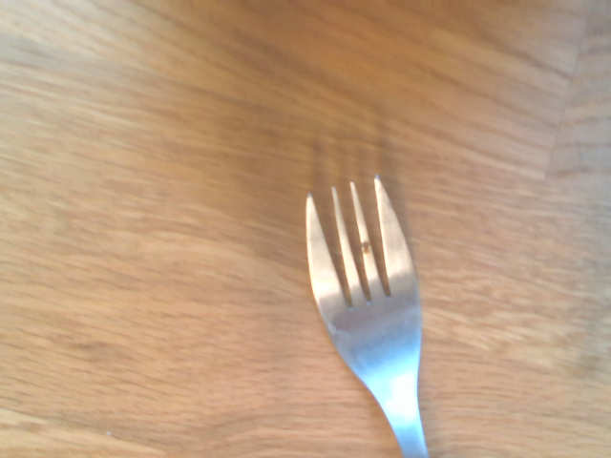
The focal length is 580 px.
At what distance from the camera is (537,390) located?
0.574ft

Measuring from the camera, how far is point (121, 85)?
16.8 cm

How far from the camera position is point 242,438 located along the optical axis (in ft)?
0.56

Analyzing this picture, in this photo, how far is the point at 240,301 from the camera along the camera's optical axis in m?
0.17

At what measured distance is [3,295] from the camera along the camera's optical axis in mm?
168

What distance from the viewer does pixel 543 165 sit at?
17.3cm

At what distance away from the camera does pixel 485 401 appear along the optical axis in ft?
0.57

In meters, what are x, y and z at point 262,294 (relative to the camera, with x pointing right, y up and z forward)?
(-0.013, -0.021, 0.171)

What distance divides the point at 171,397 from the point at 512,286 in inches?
4.18

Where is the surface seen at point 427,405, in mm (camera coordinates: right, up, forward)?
(36, -54, 174)

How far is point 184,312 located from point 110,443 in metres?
0.04

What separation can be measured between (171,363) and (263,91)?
0.08m

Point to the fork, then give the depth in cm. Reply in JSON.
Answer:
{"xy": [373, 305], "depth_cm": 17.2}

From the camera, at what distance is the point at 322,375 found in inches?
6.79
